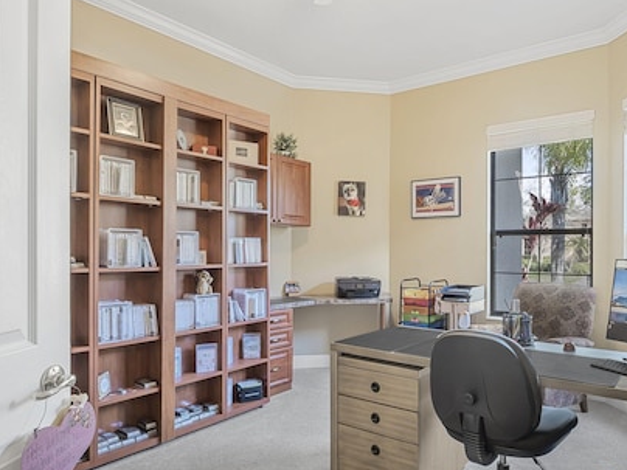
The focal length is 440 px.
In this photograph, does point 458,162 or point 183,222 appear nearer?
point 183,222

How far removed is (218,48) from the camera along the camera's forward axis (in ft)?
13.6

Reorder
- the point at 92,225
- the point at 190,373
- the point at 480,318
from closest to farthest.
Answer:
the point at 92,225 → the point at 190,373 → the point at 480,318

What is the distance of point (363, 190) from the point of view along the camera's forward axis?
4798mm

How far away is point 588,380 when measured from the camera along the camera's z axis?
5.20 ft

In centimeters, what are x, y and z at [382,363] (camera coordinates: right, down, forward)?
(35, 65, 213)

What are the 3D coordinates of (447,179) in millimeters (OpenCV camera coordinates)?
(1381, -564, 4385)

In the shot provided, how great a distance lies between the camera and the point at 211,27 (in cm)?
386

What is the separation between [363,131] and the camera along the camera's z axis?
15.9 ft

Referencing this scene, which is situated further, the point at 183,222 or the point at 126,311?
the point at 183,222

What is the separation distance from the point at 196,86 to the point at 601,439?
4.15 metres

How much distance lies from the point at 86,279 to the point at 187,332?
757 millimetres

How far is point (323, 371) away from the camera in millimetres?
4506

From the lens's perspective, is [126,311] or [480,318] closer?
[126,311]

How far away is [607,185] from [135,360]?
388cm

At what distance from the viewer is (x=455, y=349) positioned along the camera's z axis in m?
1.64

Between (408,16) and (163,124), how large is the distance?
6.65 ft

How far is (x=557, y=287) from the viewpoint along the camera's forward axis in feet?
11.3

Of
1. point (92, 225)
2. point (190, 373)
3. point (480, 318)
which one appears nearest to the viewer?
point (92, 225)

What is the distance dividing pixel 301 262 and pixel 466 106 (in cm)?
230

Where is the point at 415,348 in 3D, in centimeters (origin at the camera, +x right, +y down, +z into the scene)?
(53, 58, 218)

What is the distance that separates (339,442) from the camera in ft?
7.44

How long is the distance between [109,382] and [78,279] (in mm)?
708
